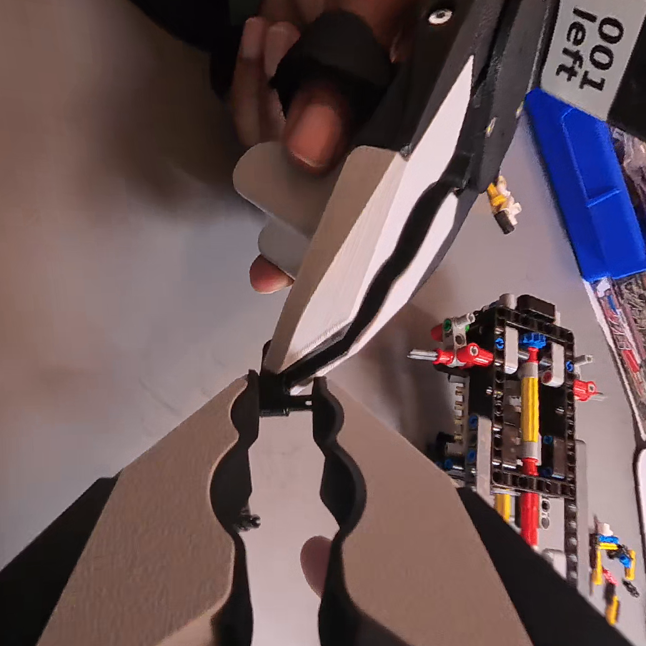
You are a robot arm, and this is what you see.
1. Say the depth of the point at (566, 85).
21.6 cm.
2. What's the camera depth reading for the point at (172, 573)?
6.8 cm.
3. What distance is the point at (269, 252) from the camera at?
19.4 cm.
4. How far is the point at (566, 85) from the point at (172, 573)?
22.0 cm.
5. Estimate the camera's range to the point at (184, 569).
6.9 cm.
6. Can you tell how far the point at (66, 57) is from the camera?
21.1 cm.
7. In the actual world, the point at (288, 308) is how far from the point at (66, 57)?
14.7 cm.
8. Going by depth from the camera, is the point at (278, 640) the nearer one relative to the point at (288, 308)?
No.
